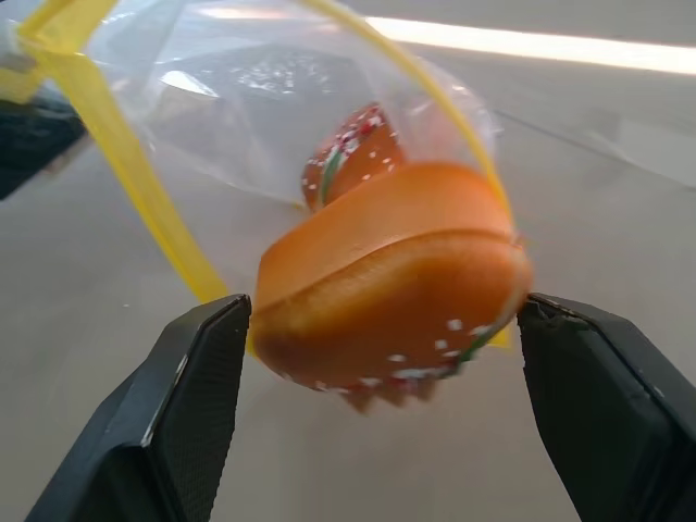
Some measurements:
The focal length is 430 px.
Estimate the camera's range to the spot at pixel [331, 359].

around 87 mm

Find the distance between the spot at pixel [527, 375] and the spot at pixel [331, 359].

around 39 mm

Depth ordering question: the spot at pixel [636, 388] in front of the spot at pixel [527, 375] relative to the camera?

yes

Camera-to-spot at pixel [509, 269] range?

around 78 mm

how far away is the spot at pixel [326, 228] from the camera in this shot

around 89 mm

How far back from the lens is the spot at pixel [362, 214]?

around 83 mm

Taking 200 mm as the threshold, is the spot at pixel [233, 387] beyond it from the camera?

no

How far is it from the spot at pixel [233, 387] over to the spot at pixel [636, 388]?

around 68 mm

